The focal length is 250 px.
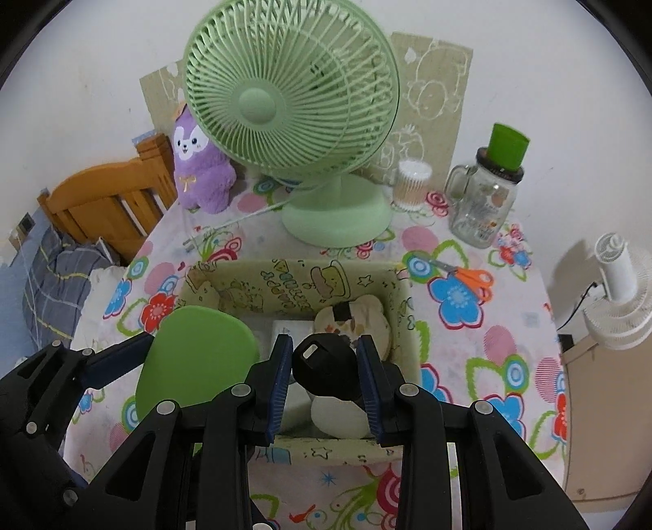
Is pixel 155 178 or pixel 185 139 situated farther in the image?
pixel 155 178

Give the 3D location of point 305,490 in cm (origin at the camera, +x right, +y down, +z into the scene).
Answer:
(-1.8, 20.2, 17.6)

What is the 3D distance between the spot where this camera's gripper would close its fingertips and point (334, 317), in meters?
0.108

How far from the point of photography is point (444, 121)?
1.044 feet

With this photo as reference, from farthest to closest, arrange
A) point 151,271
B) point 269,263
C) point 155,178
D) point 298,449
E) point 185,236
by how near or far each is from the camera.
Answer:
point 155,178, point 185,236, point 151,271, point 269,263, point 298,449

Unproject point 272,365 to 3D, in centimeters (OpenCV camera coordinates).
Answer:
(-2.1, 3.4, 9.4)

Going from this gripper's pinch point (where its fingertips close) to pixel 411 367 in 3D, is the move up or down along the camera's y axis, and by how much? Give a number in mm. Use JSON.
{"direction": "down", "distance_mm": 24}

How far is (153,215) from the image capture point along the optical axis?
559mm

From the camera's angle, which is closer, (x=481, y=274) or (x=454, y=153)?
(x=481, y=274)

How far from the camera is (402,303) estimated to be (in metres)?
0.187

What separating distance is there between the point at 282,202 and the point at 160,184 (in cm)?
32.2

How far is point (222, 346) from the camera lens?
122 millimetres

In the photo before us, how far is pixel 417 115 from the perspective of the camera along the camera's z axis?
0.323 m

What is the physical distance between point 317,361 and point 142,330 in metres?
0.309

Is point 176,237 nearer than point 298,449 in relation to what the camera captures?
No

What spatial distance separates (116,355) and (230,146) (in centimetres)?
21.7

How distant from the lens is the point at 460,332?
263mm

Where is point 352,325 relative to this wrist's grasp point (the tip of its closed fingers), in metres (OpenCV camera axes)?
(0.024, 0.005, 0.094)

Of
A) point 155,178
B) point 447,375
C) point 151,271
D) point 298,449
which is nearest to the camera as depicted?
point 298,449

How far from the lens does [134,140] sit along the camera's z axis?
395 mm

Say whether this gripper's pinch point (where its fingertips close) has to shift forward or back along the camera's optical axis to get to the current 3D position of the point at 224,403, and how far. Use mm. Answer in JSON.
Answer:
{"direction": "back", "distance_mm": 59}

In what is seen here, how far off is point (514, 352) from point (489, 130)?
0.354 meters

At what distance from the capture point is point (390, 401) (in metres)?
0.073

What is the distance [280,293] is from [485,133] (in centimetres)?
41.9

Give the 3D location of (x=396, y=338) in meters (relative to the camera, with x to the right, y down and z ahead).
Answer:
(0.057, 0.047, 0.189)

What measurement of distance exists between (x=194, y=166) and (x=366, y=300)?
0.349 m

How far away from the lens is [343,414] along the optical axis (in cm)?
18.2
